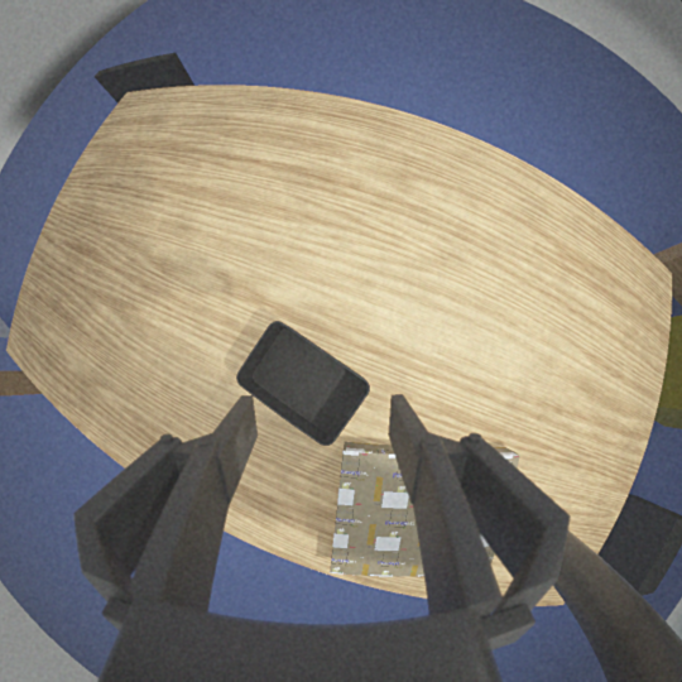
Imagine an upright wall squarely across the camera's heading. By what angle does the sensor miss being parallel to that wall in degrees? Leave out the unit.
85
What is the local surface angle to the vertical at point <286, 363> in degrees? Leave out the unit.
90
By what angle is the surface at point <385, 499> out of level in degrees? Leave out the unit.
0
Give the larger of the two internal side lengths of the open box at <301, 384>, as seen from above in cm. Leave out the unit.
13.9
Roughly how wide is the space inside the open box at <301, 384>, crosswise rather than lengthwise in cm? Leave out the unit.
9.0
